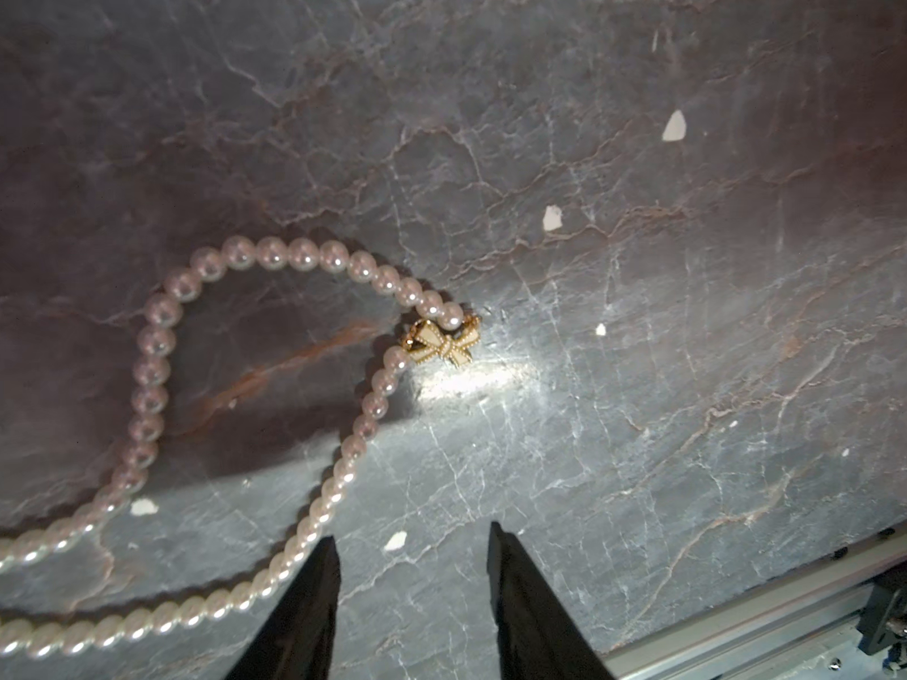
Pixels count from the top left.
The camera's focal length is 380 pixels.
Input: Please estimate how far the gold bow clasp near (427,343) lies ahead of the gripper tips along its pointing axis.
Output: ~36 mm
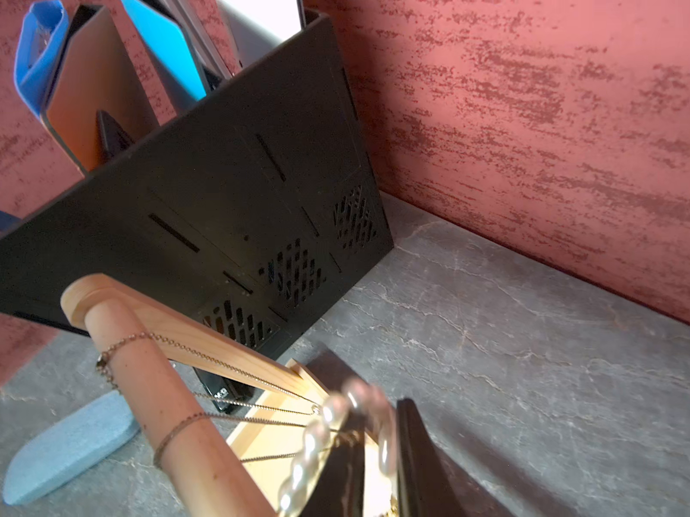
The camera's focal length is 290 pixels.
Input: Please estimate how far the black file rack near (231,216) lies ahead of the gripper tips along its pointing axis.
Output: ~145 mm
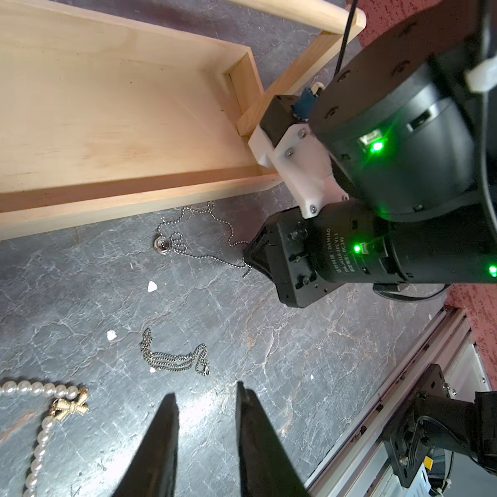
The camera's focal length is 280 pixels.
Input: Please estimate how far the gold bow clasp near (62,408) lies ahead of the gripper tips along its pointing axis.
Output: ~58 mm
